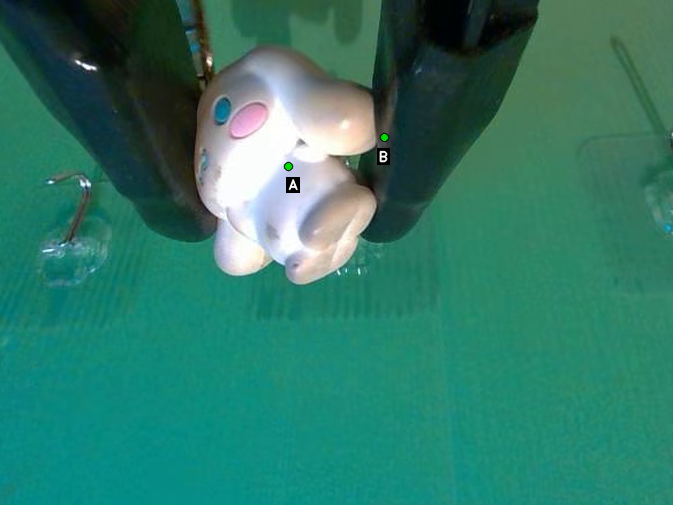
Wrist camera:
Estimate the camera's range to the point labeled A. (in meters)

Approx. 0.077 metres.

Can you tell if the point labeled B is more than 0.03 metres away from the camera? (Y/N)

Y.

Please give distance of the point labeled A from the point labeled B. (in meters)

Approx. 0.017 metres.

